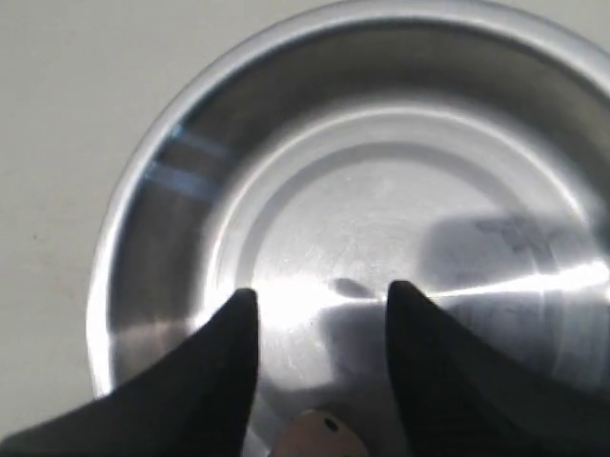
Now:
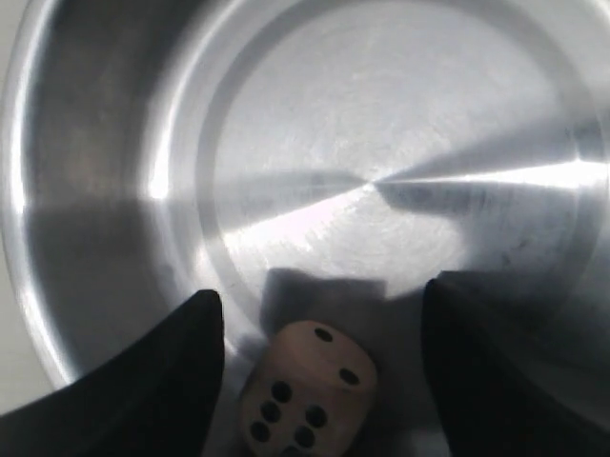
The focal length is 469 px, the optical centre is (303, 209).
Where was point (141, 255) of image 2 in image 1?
hidden
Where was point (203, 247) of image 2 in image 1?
hidden
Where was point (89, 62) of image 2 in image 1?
[166, 193]
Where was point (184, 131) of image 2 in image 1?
[230, 245]
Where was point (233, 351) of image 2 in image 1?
[257, 439]
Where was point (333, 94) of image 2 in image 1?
[353, 226]
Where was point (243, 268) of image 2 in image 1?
[270, 364]
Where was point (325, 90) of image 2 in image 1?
[347, 223]
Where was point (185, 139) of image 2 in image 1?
[230, 252]
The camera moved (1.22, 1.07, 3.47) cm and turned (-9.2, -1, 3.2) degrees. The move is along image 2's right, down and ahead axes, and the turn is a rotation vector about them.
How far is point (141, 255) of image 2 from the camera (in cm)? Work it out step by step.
In image 1: hidden, so can't triangulate
Estimated depth ≈ 14.8 cm
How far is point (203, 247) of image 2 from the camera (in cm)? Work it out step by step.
In image 1: hidden, so can't triangulate
Estimated depth ≈ 14.9 cm
